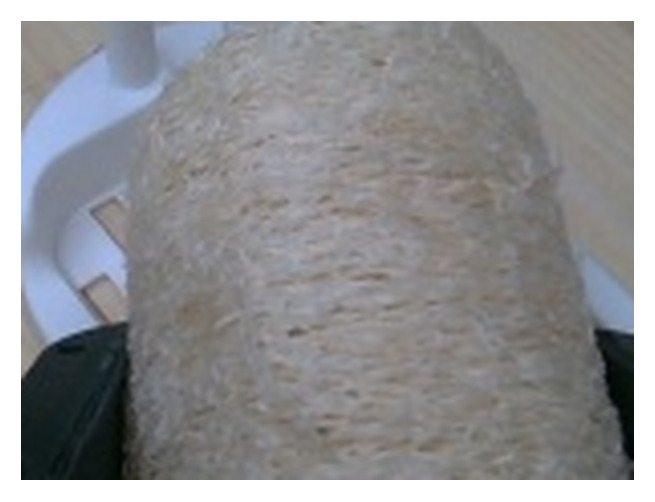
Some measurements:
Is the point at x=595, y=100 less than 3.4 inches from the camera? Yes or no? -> No
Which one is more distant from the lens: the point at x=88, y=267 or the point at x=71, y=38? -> The point at x=71, y=38
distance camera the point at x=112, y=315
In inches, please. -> 5.1 inches
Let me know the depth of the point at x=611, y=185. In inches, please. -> 6.0 inches
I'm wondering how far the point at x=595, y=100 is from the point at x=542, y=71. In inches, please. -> 0.4 inches
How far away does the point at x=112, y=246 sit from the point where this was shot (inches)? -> 5.3 inches
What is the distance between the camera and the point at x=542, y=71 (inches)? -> 6.5 inches
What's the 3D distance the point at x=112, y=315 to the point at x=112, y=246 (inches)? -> 0.5 inches
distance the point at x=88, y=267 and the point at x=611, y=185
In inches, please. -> 3.4 inches
